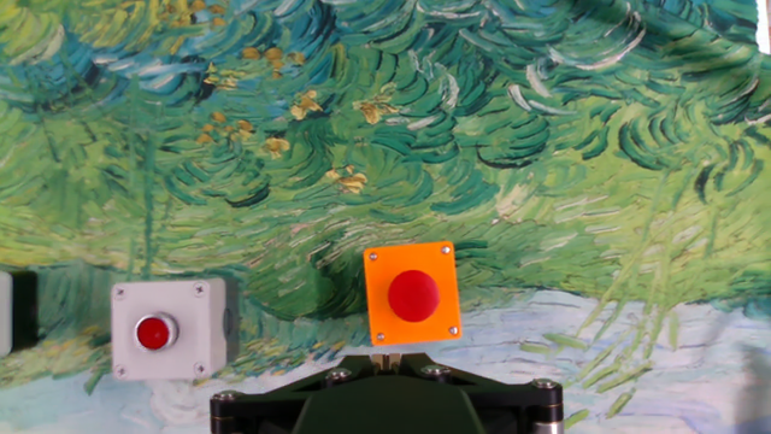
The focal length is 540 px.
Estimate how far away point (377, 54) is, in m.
0.509
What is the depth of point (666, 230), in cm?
49.9
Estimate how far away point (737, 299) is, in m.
0.494
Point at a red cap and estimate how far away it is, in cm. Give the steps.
Pixel: (413, 291)
Endpoints: (388, 295), (439, 295)
Size in the image = 439 - 388 = 51 px
Actual size ≈ 3.8 cm
Distance from the camera = focal length * actual size / size in the image = 540 * 3.8 / 51 = 40.2 cm
